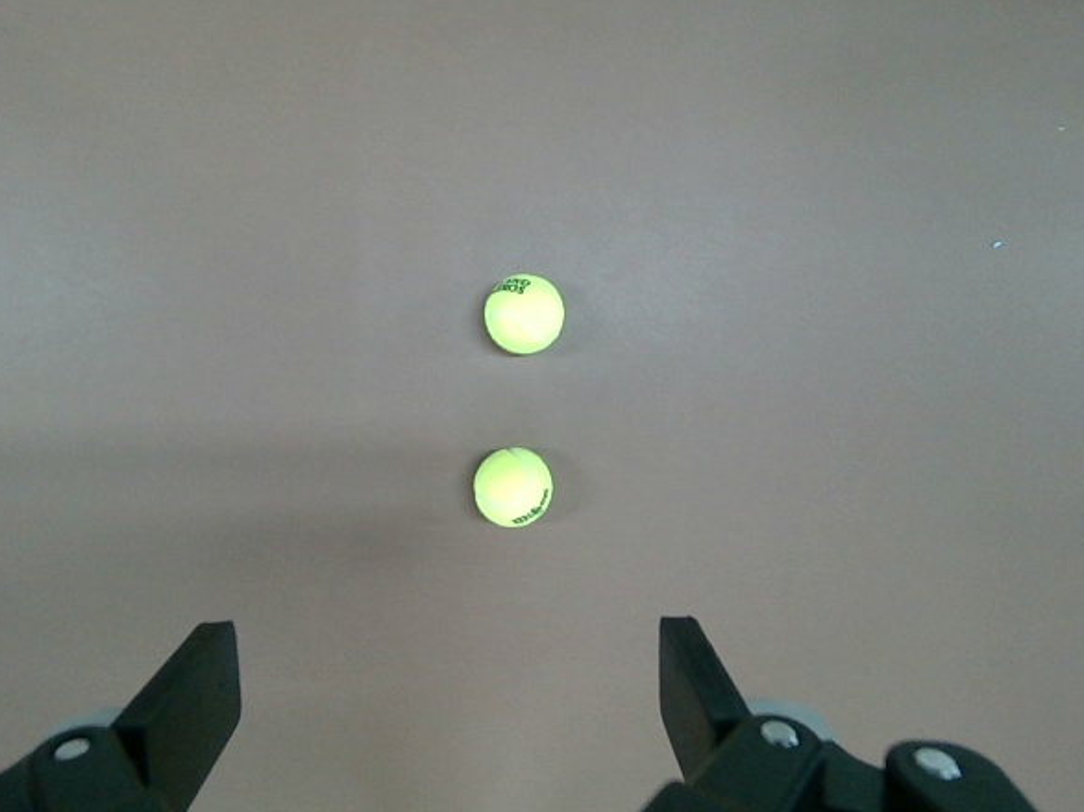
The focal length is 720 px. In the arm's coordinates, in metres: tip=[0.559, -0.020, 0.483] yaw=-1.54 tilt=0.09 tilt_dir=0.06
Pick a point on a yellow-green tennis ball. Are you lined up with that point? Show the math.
Yellow-green tennis ball: pixel (515, 487)
Spot straight below the gripper: (481, 424)
Error right in the picture ≈ 0.028 m
Error up in the picture ≈ -0.047 m
Picture right, in the arm's axes = (cos(yaw), sin(yaw)) = (cos(-1.54), sin(-1.54)) = (0.031, -1.000)
Picture up, in the arm's axes = (-sin(yaw), cos(yaw)) = (1.000, 0.031)
Move = error right · picture right + error up · picture up = 0.028 · (0.031, -1.000) + (-0.047) · (1.000, 0.031) = (-0.046, -0.029) m
Goal = tip + move = (0.559, -0.020) + (-0.046, -0.029) = (0.513, -0.049) m
Distance to move = √((-0.046)² + (-0.029)²) = 0.054 m
Lined up (within 0.02 m)? 0.054 ≥ 0.02, so no
